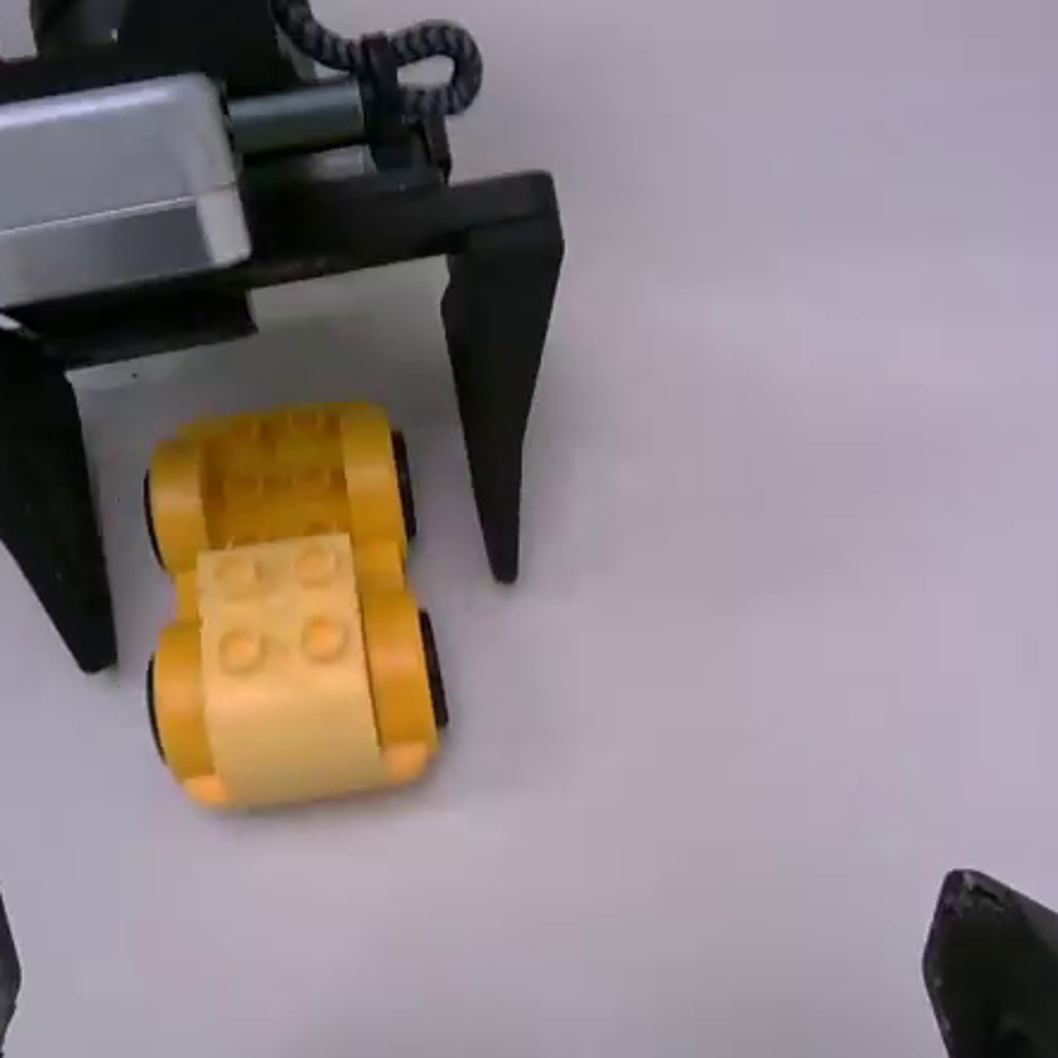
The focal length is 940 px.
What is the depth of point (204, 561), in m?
0.191
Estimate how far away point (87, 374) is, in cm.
26.0
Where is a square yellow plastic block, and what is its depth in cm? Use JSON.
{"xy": [290, 728], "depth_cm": 18.1}
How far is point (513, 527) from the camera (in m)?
0.213
